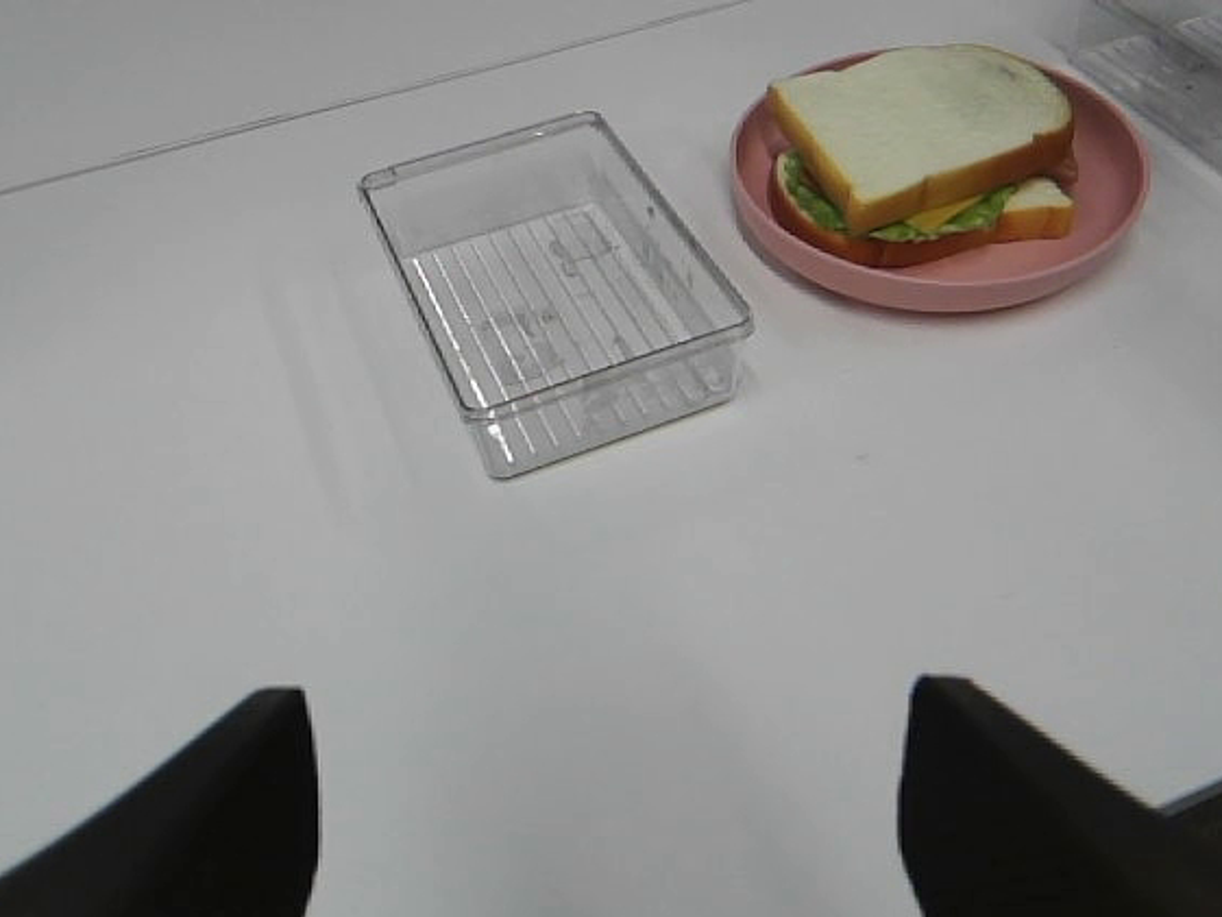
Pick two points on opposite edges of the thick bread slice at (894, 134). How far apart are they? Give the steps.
True span: about 13.4 cm
Edge pixels: (803, 161), (1057, 88)
Apparent span = sqrt((1057 - 803)^2 + (161 - 88)^2) = 264 px
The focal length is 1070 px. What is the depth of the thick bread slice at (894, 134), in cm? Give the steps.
Distance = focal length * true span / apparent span = 1070 * 13.4 / 264 = 54.3 cm
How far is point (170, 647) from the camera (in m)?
0.427
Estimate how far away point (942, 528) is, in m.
0.442
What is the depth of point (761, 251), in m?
0.566
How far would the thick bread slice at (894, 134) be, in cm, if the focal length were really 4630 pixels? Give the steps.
Distance = focal length * true span / apparent span = 4630 * 13.4 / 264 = 235.0 cm
